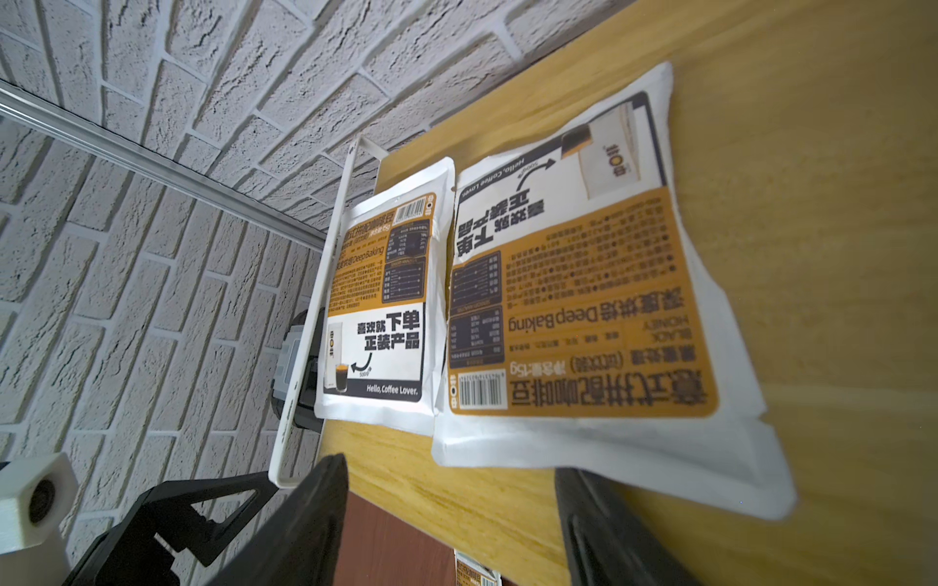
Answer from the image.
**How far sideways must you move the gripper to be aligned with the bag at <601, 369> in centimeters? Digits only. Count right as positive.**
4.1

**depth from camera for the bag at <601, 369>
Answer in centimeters. Digits only.**
9.4

**Does the hand have to go higher or lower in its camera image to point at the bag at <601, 369>?**
up

